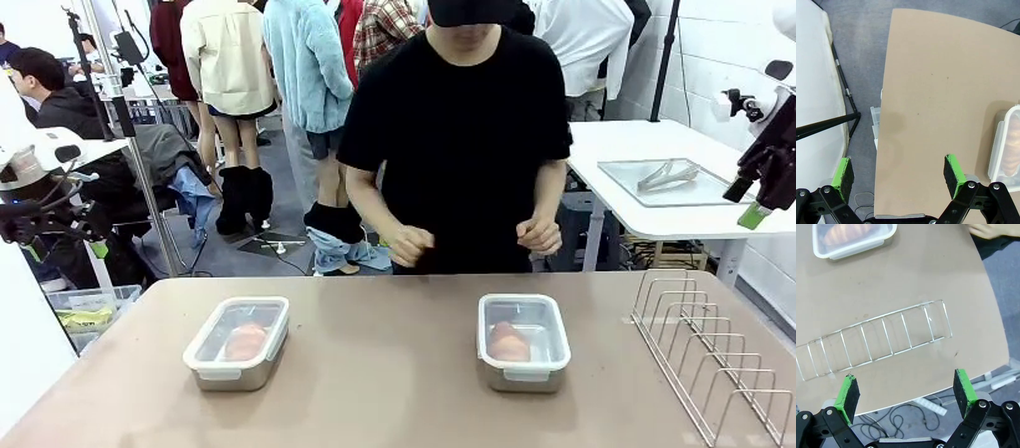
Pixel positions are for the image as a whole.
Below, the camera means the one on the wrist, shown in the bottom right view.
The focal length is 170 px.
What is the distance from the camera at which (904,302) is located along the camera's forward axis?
37.6cm

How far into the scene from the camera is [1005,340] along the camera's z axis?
0.389 m

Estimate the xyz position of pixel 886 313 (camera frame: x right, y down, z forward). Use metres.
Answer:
(-0.049, -0.051, 0.376)

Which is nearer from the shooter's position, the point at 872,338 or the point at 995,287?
the point at 872,338

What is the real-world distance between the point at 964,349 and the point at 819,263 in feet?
1.383

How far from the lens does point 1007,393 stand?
1318 mm

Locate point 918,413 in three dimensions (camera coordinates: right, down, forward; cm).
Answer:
(8.5, 63.1, 129.1)

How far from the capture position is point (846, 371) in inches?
14.96

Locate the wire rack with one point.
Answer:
[873, 341]

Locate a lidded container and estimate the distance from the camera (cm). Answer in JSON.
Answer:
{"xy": [854, 245], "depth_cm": 31.7}

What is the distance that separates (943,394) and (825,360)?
3.659 feet

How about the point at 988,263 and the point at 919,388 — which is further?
the point at 988,263

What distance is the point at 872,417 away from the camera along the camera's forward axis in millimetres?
1278

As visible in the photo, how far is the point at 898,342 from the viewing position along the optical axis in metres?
0.380

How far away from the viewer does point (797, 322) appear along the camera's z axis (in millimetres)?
371

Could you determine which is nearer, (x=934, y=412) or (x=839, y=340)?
(x=839, y=340)

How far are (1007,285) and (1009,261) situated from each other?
0.237m

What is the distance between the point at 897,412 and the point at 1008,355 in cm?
112.0

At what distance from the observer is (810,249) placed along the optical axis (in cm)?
36.1
